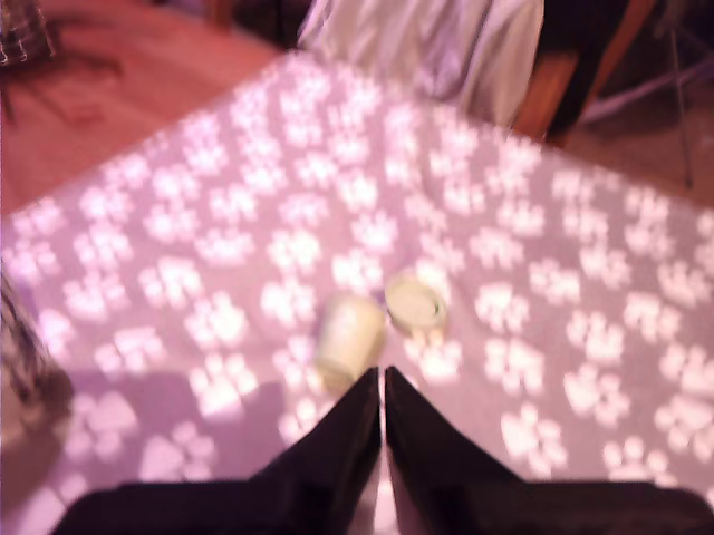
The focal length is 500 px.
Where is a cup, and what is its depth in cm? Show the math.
Position in the image: (350, 340)
Endpoints: (338, 389), (361, 297)
Apparent span = √((361 - 338)² + (389 - 297)²) = 95 px
Real span ≈ 4.8 cm
Distance from the camera = focal length · real span / apparent span = 500 · 4.8 / 95 = 25.3 cm
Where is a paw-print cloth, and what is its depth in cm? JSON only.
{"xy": [180, 273], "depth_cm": 30.0}
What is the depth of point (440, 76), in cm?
59.7
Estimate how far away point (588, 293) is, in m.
0.309
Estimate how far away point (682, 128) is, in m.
1.743
